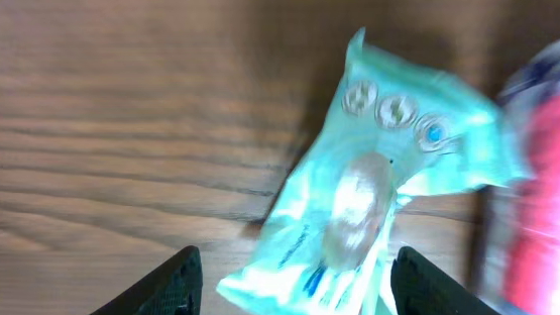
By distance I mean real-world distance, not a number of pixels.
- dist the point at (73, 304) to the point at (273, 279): 138 mm
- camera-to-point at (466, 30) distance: 135 mm
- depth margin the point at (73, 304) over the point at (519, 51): 59 mm
